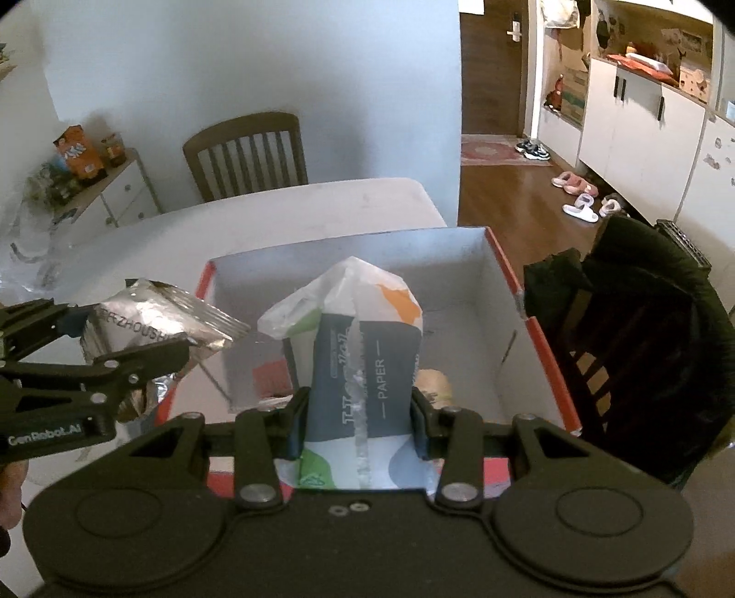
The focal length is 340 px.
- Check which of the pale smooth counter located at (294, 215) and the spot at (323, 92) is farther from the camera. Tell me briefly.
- That would be the spot at (323, 92).
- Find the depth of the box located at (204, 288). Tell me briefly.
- Looks like 30.0 cm.
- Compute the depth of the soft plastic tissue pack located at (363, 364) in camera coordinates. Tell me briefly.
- 11.3 cm.
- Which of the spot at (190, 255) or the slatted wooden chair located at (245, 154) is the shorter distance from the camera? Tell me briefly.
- The spot at (190, 255) is in front.
